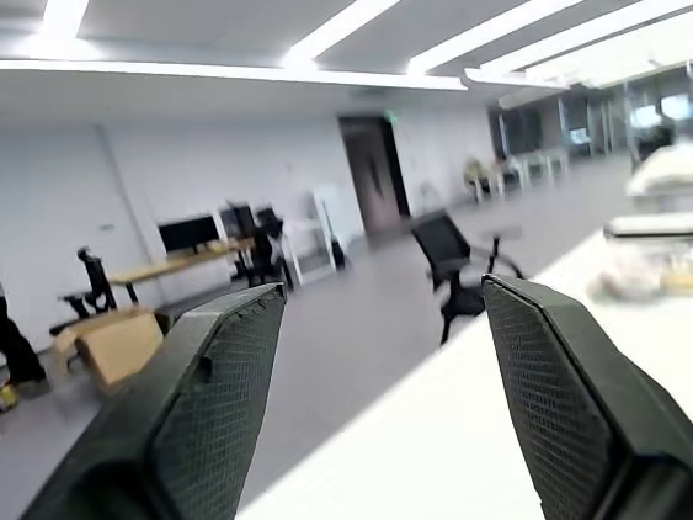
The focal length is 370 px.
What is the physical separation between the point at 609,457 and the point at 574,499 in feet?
0.046

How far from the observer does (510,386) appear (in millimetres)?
85

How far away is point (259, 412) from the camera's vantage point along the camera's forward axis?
83mm

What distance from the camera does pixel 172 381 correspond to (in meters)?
0.061

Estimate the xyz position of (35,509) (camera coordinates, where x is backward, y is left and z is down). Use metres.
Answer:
(-0.048, 0.041, 0.033)

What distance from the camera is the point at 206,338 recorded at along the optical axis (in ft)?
0.220

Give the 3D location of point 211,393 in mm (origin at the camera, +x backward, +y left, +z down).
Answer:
(-64, 23, 23)

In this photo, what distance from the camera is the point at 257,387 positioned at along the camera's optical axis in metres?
0.081

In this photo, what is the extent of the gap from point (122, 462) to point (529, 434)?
73 millimetres

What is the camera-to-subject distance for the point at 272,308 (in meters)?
0.096

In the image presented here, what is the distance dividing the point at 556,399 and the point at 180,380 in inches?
2.50

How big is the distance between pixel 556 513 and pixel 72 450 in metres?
0.081

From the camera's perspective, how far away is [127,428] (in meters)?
0.057

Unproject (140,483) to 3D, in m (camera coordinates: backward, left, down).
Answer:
(-0.054, 0.030, 0.033)

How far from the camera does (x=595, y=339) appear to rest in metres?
0.062

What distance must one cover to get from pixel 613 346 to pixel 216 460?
2.79 inches

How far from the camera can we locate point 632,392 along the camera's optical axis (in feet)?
0.179

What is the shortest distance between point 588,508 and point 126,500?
0.070 m
